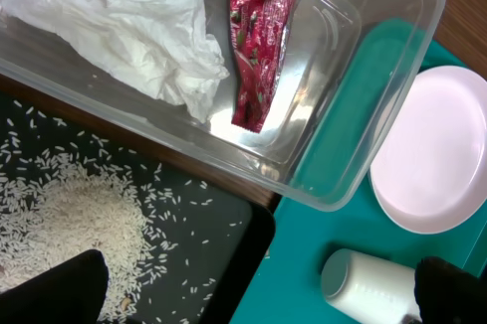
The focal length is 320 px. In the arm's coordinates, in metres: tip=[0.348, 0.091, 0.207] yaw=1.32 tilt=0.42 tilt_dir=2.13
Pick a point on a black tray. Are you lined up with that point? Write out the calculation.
Black tray: at (225, 261)
Where the gripper would land: (193, 157)
Error right in the picture ≈ 0.029 m
Error up in the picture ≈ -0.109 m
Picture right, in the arm's axes = (cos(yaw), sin(yaw)) = (cos(1.32), sin(1.32)) = (0.248, 0.969)
Picture up, in the arm's axes = (-sin(yaw), cos(yaw)) = (-0.969, 0.248)
Move = error right × picture right + error up × picture up = 0.029 × (0.248, 0.969) + (-0.109) × (-0.969, 0.248) = (0.113, 0.001) m
Target = tip + move = (0.348, 0.091) + (0.113, 0.001) = (0.461, 0.092) m
Distance to move = √(0.113² + 0.001²) = 0.113 m
Lined up (within 0.02 m)? 0.113 ≥ 0.02, so no
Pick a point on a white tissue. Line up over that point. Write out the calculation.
White tissue: at (127, 17)
Where the gripper would land: (193, 157)
Error right in the picture ≈ -0.047 m
Error up in the picture ≈ 0.109 m
Picture right, in the arm's axes = (cos(yaw), sin(yaw)) = (cos(1.32), sin(1.32)) = (0.248, 0.969)
Picture up, in the arm's axes = (-sin(yaw), cos(yaw)) = (-0.969, 0.248)
Move = error right × picture right + error up × picture up = -0.047 × (0.248, 0.969) + 0.109 × (-0.969, 0.248) = (-0.117, -0.019) m
Target = tip + move = (0.348, 0.091) + (-0.117, -0.019) = (0.231, 0.072) m
Distance to move = √((-0.117)² + (-0.019)²) = 0.119 m
Lined up to begin with (within 0.02 m)? 0.119 ≥ 0.02, so no
